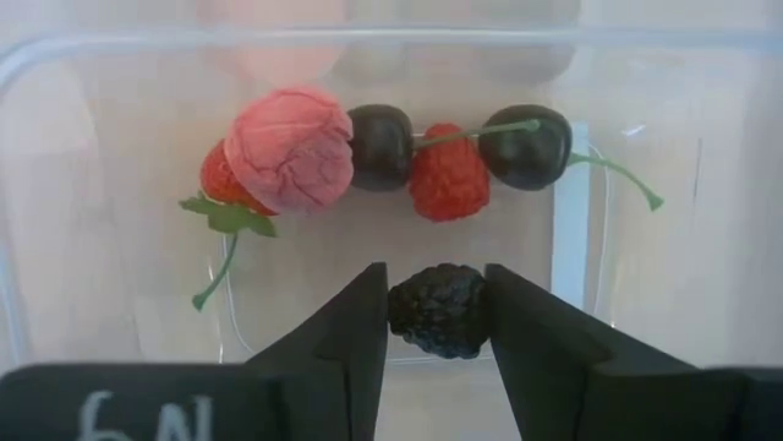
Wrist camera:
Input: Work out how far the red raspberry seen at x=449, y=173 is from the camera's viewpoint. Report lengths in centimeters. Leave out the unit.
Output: 10.5
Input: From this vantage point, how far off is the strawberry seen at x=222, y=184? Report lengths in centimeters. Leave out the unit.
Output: 9.9
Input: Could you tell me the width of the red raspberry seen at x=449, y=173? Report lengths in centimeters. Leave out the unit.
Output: 2.2
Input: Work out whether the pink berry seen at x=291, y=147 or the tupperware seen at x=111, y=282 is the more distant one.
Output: tupperware
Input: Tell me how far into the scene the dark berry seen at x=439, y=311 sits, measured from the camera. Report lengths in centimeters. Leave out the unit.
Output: 9.7
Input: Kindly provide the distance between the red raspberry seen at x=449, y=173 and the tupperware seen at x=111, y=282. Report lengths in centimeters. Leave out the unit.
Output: 10.9
